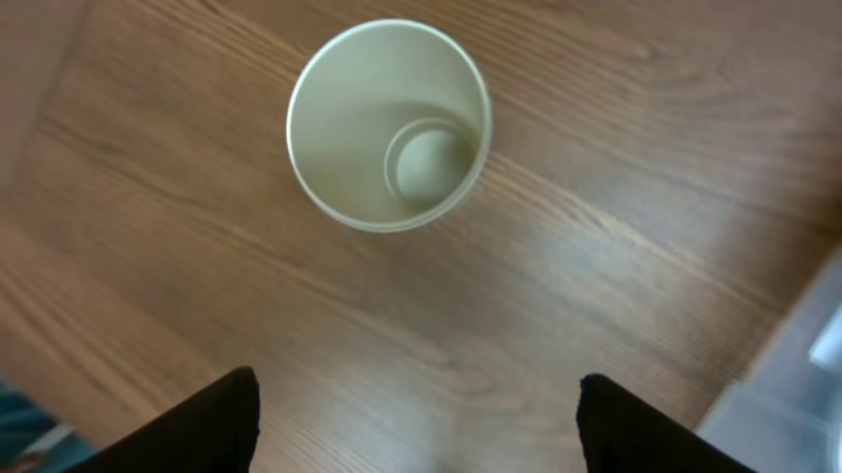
**Question:** The container near [803, 381]: left or right of the hand?
**Answer:** Right

**Question:** How far is it, along the gripper's heading, from the fingertips to the container near [803, 381]? Roughly is fine. Say it as you would aloud.
**Answer:** One hundred fifty-six millimetres

